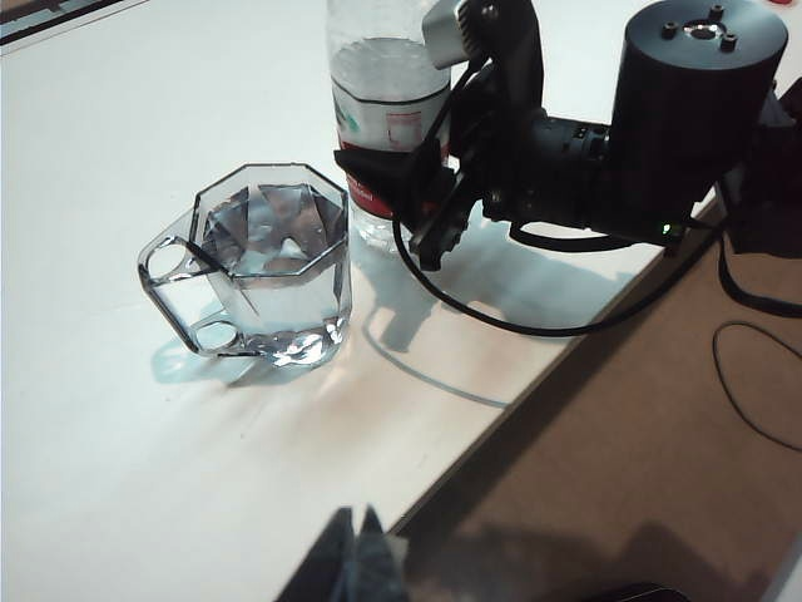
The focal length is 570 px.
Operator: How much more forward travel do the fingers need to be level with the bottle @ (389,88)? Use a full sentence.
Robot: The approach depth from the fingertips to the bottle @ (389,88) is about 24.5 centimetres.
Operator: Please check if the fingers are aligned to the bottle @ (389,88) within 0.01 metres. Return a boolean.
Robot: False
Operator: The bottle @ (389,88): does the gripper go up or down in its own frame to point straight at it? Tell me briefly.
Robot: It's up.
